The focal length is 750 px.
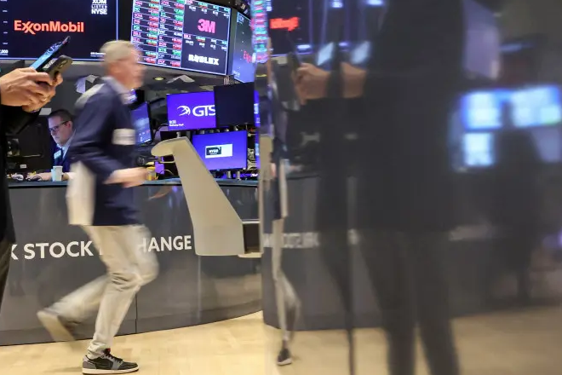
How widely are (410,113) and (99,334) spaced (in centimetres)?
324

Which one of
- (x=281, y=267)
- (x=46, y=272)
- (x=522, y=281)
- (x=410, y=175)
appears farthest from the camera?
(x=46, y=272)

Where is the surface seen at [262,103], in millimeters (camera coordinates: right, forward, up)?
(-28, 1098, 121)

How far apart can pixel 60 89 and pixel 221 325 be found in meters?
3.41

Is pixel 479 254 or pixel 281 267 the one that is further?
pixel 281 267

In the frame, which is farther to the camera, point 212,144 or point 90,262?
point 212,144

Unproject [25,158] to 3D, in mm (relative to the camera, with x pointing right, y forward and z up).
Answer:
(-2007, 5772, 234)

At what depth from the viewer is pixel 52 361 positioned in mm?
3949

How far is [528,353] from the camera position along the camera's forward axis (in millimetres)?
556

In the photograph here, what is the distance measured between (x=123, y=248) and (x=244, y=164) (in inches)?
150

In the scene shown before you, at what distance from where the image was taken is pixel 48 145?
235 inches

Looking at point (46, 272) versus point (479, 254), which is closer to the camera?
point (479, 254)

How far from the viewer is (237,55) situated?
7.30 meters

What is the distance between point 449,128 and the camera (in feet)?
2.14

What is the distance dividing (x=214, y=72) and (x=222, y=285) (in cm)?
249

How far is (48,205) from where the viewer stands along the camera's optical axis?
453cm

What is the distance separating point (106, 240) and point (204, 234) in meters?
1.36

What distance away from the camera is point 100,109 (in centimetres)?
344

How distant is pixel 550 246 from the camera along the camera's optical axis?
1.77ft

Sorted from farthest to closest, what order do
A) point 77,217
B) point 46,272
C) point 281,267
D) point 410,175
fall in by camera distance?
point 46,272
point 77,217
point 281,267
point 410,175

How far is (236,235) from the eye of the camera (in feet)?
7.42

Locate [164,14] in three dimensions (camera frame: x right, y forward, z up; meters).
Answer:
(-1.01, 6.47, 1.49)

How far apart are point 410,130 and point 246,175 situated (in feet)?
23.4
